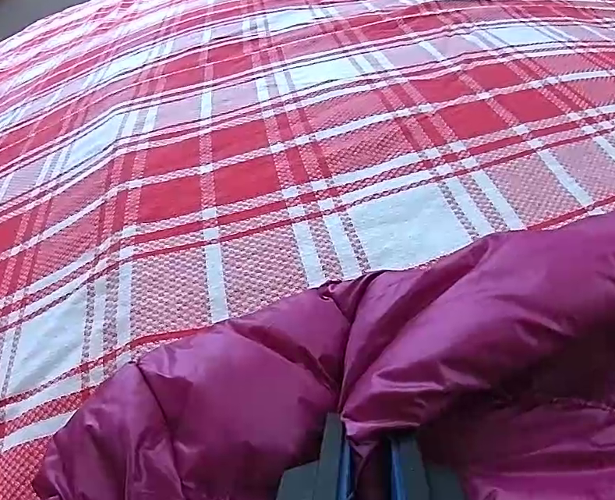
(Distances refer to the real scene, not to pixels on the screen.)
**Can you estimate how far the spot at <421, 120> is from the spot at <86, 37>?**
I'd say 548 millimeters.

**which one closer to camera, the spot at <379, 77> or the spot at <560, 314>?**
The spot at <560, 314> is closer.

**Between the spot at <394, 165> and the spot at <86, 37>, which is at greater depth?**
Probably the spot at <86, 37>.

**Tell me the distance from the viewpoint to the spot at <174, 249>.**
About 206 millimeters.

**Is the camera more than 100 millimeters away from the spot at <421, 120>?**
Yes.

